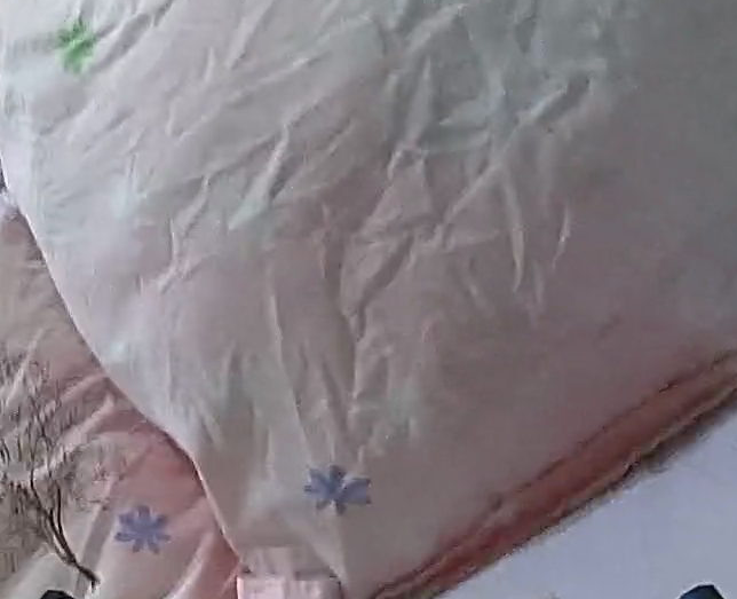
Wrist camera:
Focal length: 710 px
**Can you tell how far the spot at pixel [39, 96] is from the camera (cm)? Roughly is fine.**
26 cm

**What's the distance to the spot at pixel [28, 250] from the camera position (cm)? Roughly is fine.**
34 cm

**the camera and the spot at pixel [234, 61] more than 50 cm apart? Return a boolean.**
false

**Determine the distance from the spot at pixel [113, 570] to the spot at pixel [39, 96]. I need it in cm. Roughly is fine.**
22 cm

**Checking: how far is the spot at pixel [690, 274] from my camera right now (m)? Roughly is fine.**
0.21 m

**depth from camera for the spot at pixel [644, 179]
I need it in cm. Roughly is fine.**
20 cm

